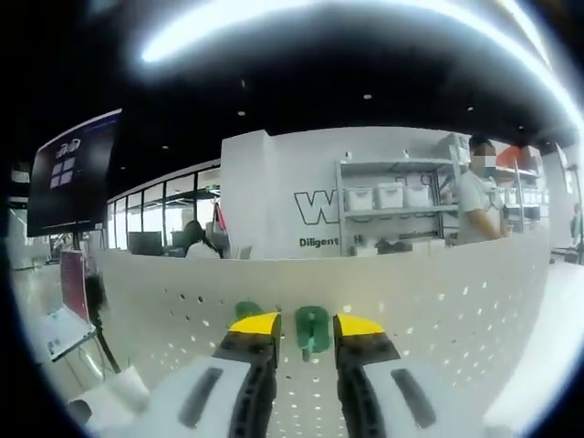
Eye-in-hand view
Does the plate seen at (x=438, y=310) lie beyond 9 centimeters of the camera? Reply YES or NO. YES
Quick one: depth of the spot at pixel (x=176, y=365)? 16.3 centimeters
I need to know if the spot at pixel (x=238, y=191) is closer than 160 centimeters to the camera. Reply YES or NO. NO
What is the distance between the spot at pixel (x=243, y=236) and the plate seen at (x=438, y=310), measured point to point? 266.1 centimeters
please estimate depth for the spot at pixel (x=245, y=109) 218.7 centimeters
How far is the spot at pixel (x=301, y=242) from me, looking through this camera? 260.7 centimeters
